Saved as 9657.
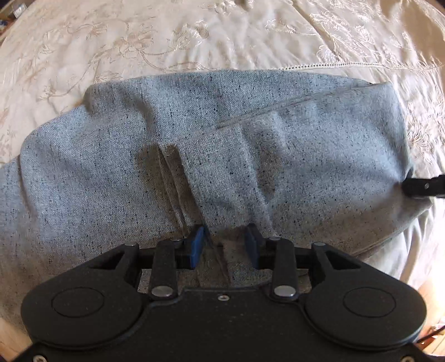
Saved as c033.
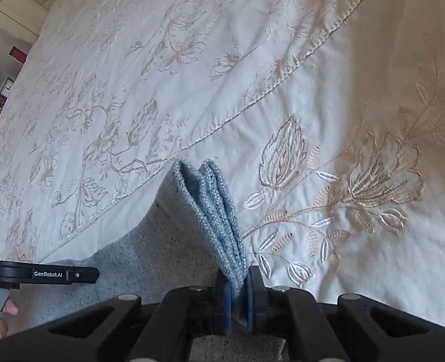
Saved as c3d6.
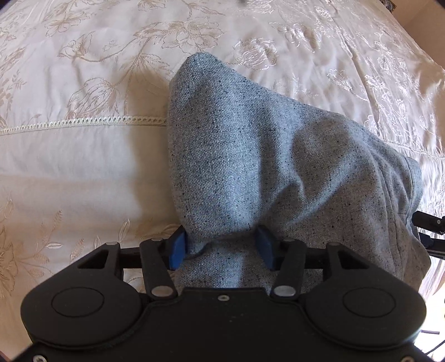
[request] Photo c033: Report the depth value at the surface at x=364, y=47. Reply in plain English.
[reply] Measured from the camera, the surface at x=364, y=47 is 21.3 centimetres away.
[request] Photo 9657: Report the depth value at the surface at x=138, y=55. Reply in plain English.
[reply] The camera is separated from the surface at x=138, y=55 by 19.9 centimetres.
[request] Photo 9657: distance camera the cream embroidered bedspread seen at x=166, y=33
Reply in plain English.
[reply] Looking through the camera, the cream embroidered bedspread seen at x=166, y=33 is about 21.1 centimetres away.
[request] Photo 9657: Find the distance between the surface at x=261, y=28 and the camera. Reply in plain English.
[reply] The estimated depth of the surface at x=261, y=28 from the camera is 22.3 centimetres.
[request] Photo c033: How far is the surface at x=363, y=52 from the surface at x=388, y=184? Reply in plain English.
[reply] The 3D distance between the surface at x=363, y=52 and the surface at x=388, y=184 comes to 10.6 centimetres.
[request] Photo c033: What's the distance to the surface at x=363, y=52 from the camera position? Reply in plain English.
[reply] The surface at x=363, y=52 is at a depth of 21.4 centimetres.
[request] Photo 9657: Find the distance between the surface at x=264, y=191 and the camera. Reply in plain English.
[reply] Relative to the camera, the surface at x=264, y=191 sits at a depth of 14.5 centimetres.
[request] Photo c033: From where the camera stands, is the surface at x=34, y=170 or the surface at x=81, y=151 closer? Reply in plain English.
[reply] Depth-wise, of the surface at x=34, y=170 and the surface at x=81, y=151, the nearer is the surface at x=81, y=151.
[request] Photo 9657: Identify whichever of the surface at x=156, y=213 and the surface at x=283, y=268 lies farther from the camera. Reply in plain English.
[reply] Of the surface at x=156, y=213 and the surface at x=283, y=268, the one farther from the camera is the surface at x=156, y=213.
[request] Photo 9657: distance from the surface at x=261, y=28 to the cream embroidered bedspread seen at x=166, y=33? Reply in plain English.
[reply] Straight-line distance, the surface at x=261, y=28 to the cream embroidered bedspread seen at x=166, y=33: 12.7 centimetres.
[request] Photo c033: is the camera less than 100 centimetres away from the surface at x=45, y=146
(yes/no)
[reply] yes
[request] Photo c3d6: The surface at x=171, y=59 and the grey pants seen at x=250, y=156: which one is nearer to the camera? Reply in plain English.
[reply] Of the surface at x=171, y=59 and the grey pants seen at x=250, y=156, the one in front from the camera's view is the grey pants seen at x=250, y=156.
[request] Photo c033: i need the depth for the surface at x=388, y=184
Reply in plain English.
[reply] The z-distance from the camera to the surface at x=388, y=184 is 17.8 centimetres.
